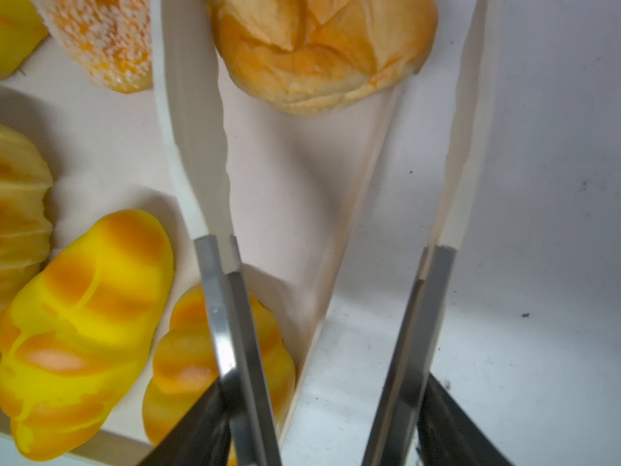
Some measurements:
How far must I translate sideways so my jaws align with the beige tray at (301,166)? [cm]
1 to the left
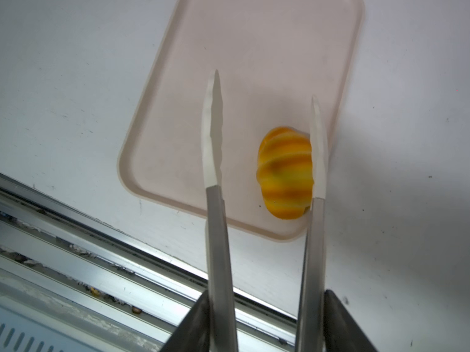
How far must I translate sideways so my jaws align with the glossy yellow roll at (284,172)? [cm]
2 to the right
